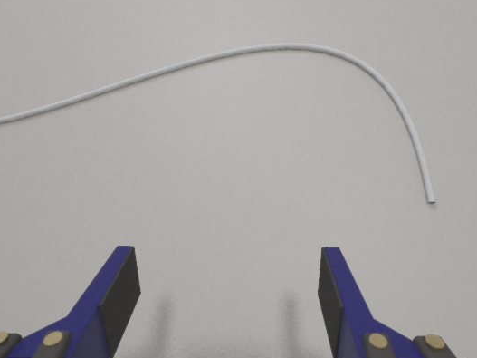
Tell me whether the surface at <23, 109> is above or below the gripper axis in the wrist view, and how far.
up by 20mm

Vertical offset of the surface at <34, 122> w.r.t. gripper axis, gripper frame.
up by 10mm

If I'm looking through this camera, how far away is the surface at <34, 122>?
325mm

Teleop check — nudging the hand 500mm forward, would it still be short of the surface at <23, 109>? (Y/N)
N

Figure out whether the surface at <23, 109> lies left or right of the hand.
left

